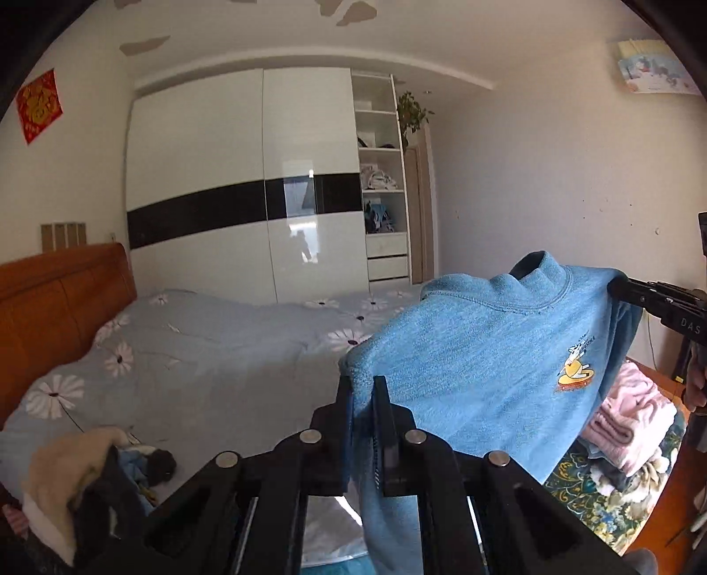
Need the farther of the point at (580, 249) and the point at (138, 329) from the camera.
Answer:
point at (580, 249)
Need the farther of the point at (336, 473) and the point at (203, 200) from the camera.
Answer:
point at (203, 200)
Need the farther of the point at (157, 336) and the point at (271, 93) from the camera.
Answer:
point at (271, 93)
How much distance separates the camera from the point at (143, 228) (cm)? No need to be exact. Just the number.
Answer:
134
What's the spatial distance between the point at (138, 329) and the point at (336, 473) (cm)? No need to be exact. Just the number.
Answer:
118
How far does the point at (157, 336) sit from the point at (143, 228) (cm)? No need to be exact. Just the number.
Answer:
103
